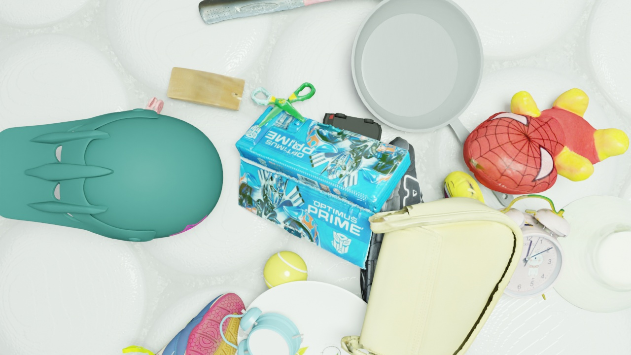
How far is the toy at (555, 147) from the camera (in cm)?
62.3
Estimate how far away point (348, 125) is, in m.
0.672
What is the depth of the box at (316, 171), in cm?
62.5
